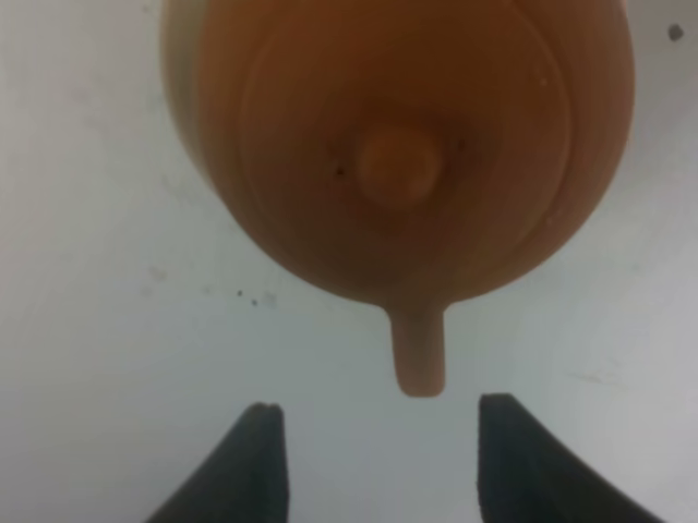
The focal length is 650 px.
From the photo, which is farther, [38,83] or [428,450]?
[428,450]

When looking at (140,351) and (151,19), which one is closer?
(151,19)

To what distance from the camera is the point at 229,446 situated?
0.100 m

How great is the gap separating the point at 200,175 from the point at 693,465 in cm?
18.1

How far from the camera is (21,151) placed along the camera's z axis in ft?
0.596

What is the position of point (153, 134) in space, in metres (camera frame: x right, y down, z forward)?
(-0.052, -0.035, 0.177)

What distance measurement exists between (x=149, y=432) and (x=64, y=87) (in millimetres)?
114

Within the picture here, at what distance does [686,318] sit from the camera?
0.192 metres

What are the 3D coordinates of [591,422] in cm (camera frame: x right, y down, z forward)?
(7.8, 5.0, 21.1)

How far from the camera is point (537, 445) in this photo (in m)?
0.095

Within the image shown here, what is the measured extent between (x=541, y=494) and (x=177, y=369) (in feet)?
0.490

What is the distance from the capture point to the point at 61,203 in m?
0.187

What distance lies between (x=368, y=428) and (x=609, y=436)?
7.7cm

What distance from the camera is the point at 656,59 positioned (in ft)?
0.527

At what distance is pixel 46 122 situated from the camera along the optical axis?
0.177 m

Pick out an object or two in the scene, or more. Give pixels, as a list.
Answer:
- handle (420, 355)
- brown teapot (326, 132)

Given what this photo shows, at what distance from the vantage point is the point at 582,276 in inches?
7.41
